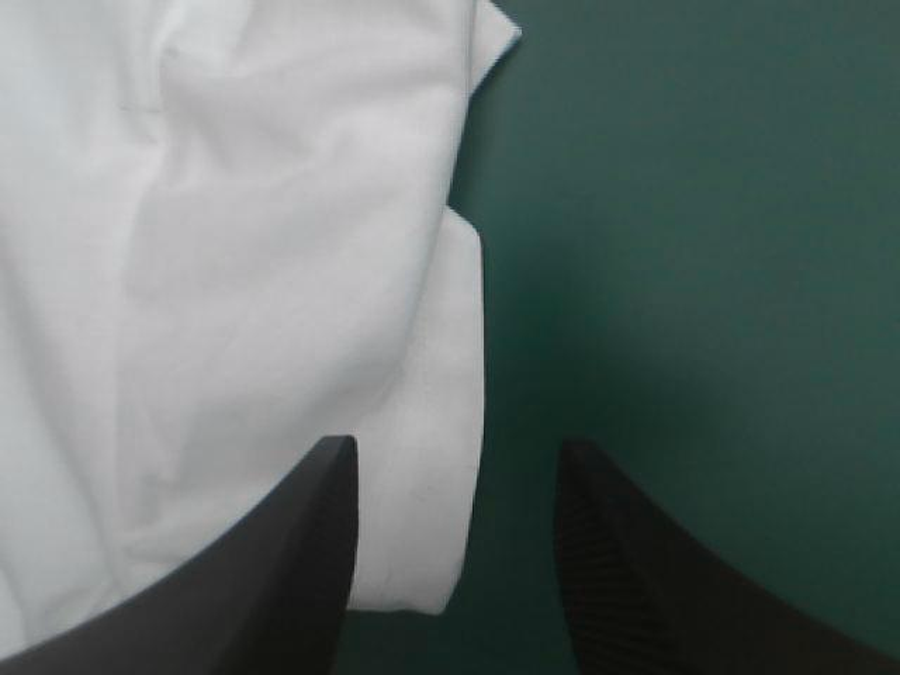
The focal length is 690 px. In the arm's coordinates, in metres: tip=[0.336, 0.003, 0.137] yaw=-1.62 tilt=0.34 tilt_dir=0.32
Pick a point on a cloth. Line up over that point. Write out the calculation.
Cloth: at (239, 266)
Spot straight below the gripper: (480, 422)
Error right in the image ≈ -0.063 m
Error up in the image ≈ 0.038 m
Image right, in the arm's axes = (cos(yaw), sin(yaw)) = (cos(-1.62), sin(-1.62)) = (-0.049, -0.999)
Image up, in the arm's axes = (-sin(yaw), cos(yaw)) = (0.999, -0.049)
Move = error right × image right + error up × image up = -0.063 × (-0.049, -0.999) + 0.038 × (0.999, -0.049) = (0.041, 0.061) m
Target = tip + move = (0.336, 0.003) + (0.041, 0.061) = (0.377, 0.064) m
Distance to move = √(0.041² + 0.061²) = 0.073 m
Already lined up (within 0.02 m)? 0.073 ≥ 0.02, so no
